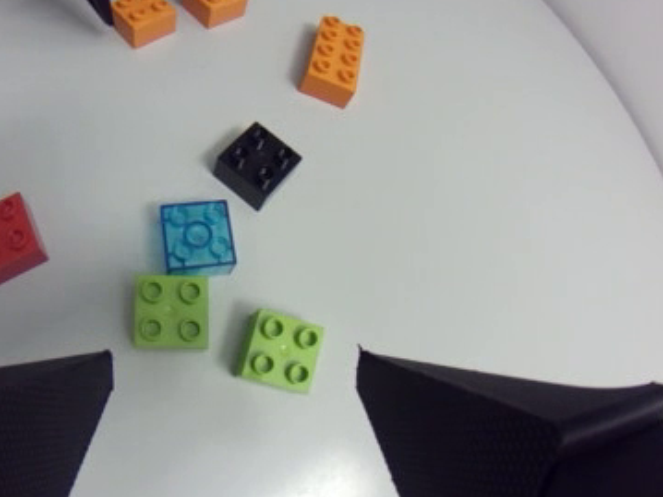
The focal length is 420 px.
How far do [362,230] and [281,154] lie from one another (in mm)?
62

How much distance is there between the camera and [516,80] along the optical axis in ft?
1.176

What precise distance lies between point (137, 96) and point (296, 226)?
0.116 meters

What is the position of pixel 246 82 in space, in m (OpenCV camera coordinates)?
(-0.048, -0.101, 0.236)

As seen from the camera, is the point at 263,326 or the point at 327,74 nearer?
the point at 263,326

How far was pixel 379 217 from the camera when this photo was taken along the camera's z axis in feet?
0.790

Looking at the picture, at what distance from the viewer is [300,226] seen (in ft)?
0.720

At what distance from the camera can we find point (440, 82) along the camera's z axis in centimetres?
30.6

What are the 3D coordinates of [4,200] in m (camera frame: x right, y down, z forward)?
(-0.142, -0.022, 0.143)

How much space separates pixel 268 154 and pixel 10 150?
140mm

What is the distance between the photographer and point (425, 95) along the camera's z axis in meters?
0.293

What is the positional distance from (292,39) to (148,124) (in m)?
0.121

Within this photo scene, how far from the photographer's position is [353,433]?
0.197m

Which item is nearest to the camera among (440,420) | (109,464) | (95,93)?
(440,420)

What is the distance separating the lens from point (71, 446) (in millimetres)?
74

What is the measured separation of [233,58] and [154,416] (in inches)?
8.27

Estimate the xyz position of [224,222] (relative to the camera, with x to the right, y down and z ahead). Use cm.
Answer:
(-4.8, -1.2, 18.5)

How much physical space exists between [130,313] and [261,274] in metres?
0.066

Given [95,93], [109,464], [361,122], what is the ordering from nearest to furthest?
1. [109,464]
2. [95,93]
3. [361,122]

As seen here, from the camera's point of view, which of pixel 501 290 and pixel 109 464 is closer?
pixel 109 464

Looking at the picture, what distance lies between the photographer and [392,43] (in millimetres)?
300

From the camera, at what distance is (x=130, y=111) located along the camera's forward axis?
20.2 cm
